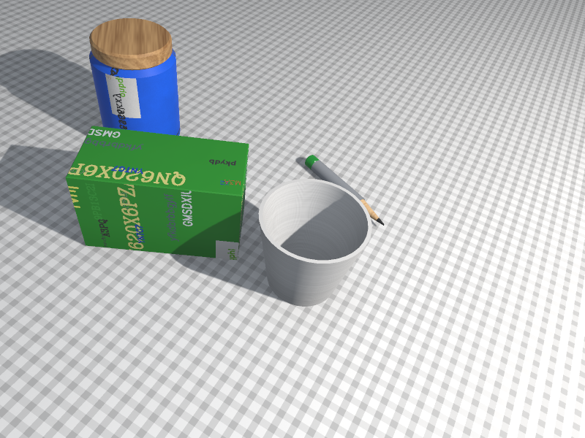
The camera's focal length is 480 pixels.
* **the cup @ (311, 234) depth estimate:** 43 centimeters
* **the spot at (71, 203) range from camera:** 45 centimeters
* **dist the cup @ (311, 234) to the marker @ (334, 178):** 9 centimeters
* **viewer distance to the jar @ (135, 76):** 43 centimeters
* **greater camera distance (the marker @ (334, 178), the spot at (129, 162)):** The marker @ (334, 178)
* **the box @ (159, 192) distance from viewpoint:** 37 centimeters
* **depth at the spot at (123, 81):** 43 centimeters
